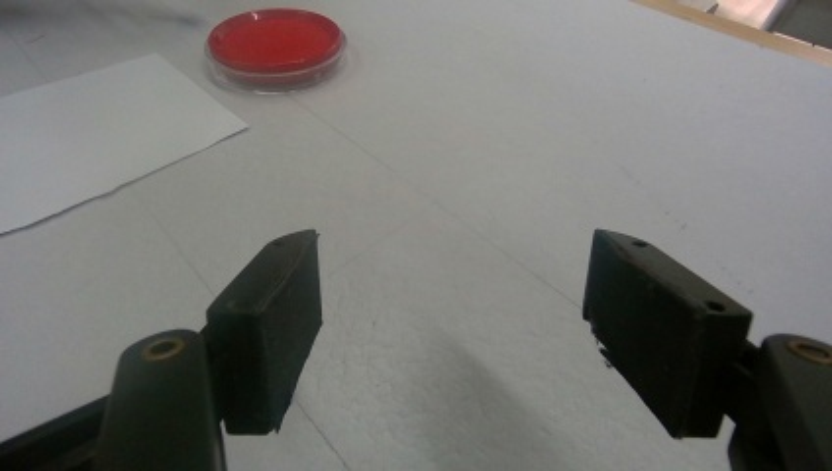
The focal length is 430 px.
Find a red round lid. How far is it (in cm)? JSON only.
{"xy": [281, 40], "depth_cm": 24.8}
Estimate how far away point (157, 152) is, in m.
0.196
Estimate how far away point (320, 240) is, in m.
0.168
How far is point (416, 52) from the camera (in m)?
0.274
